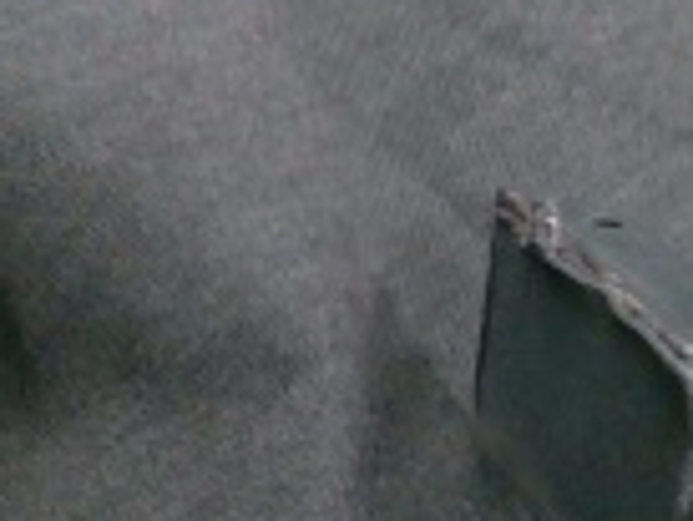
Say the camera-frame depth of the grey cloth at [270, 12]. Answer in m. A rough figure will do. 0.16
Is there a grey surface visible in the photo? Yes, a grey surface is visible in the photo.
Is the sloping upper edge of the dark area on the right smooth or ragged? The sloping upper edge is ragged.
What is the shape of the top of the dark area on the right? A pointed corner
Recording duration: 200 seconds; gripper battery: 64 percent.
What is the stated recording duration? The stated recording duration is 200 seconds.
